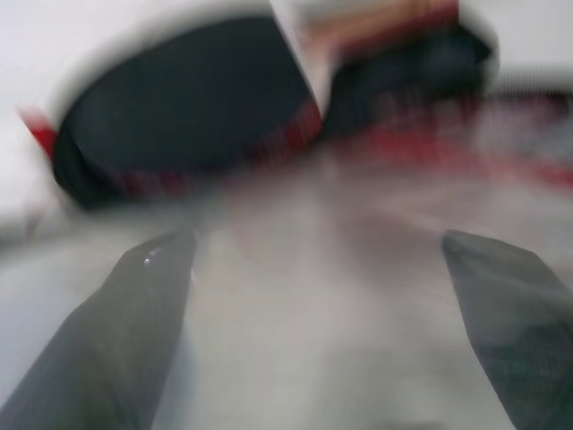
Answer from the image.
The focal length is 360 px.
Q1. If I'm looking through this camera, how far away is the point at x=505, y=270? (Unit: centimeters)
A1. Roughly 7.1 cm

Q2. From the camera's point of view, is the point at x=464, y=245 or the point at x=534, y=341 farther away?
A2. The point at x=464, y=245

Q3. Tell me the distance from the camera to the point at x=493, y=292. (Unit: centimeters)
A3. Roughly 7.4 cm

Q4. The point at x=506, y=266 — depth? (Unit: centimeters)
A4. Roughly 7.1 cm

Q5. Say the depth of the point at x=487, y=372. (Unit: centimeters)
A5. Roughly 7.6 cm

